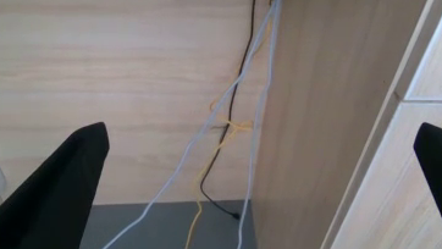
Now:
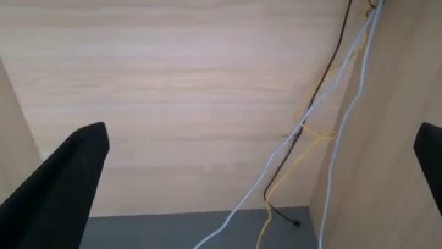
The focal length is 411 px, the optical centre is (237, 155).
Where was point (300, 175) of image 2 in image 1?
[236, 167]
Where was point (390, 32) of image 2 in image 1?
[291, 21]
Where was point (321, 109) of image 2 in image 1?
[245, 100]
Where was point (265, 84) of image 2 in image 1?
[185, 74]
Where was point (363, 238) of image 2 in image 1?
[277, 229]
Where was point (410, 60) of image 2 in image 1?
[302, 48]
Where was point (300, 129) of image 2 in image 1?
[228, 121]
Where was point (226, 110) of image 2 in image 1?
[149, 100]
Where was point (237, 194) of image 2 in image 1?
[175, 186]
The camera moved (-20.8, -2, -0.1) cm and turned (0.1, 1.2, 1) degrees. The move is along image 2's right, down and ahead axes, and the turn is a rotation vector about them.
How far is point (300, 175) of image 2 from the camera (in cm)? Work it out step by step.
In image 1: (236, 167)
Lens distortion: small
Without the rotation = (236, 167) rotated by (-0.1, -1.2, -1) degrees = (228, 168)
Shift in x = 228 - 300 = -72 px
Pixels from centre = 228 - 237 = -9 px
Depth = (focal length * move right - pixels from centre * move ahead) / shift = (411 * (-20.8) - (-9) * (-0.1)) / (-72) = (-8548.8 - 0.9) / (-72) = -8549.7 / (-72) = 118.7 cm
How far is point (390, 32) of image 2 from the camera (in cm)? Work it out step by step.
In image 1: (291, 21)
Lens distortion: small
Without the rotation = (291, 21) rotated by (-0.1, -1.2, -1) degrees = (280, 21)
Shift in x = 280 - 390 = -110 px
Pixels from centre = 280 - 237 = 43 px
Depth = (focal length * move right - pixels from centre * move ahead) / shift = (411 * (-20.8) - 43 * (-0.1)) / (-110) = (-8548.8 - (-4.3)) / (-110) = -8544.5 / (-110) = 77.7 cm
